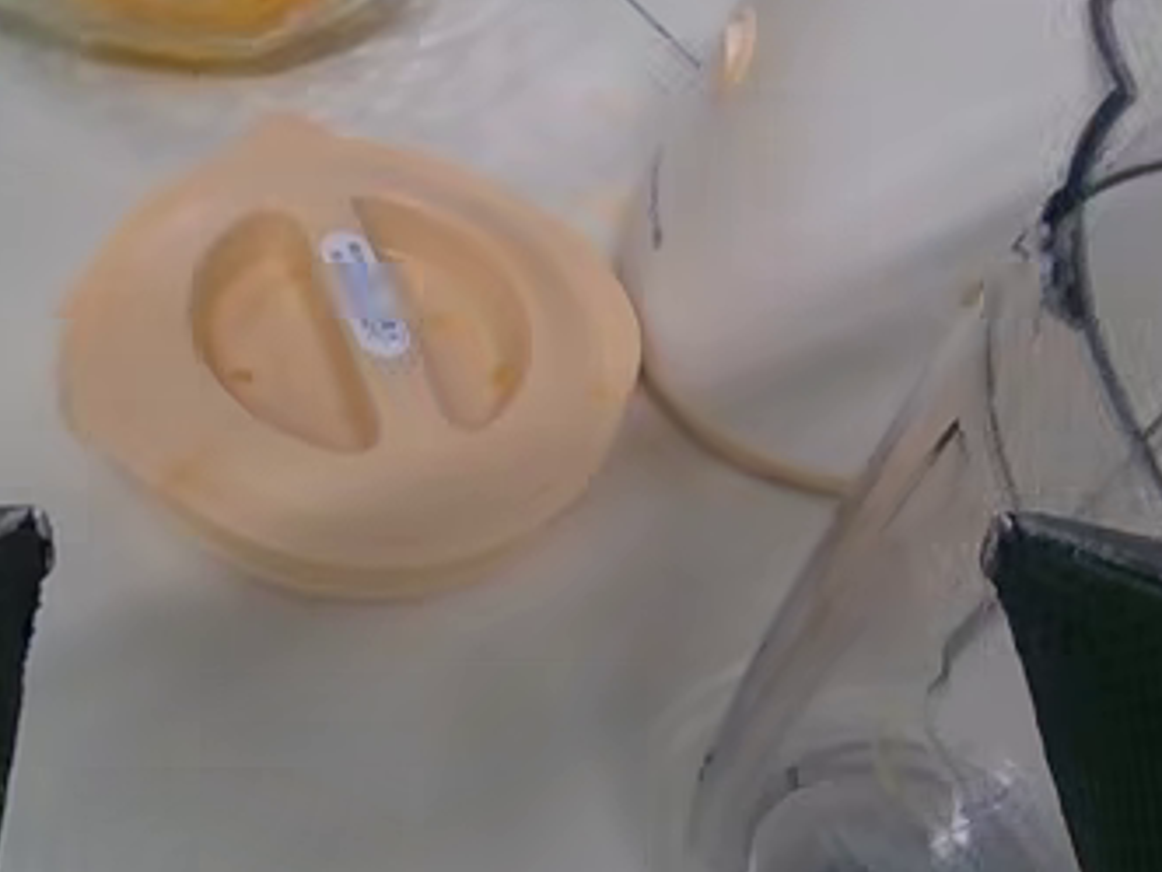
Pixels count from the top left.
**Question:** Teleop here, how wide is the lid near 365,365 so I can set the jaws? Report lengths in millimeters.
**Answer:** 122 mm

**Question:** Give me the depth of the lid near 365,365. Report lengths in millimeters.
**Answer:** 312 mm

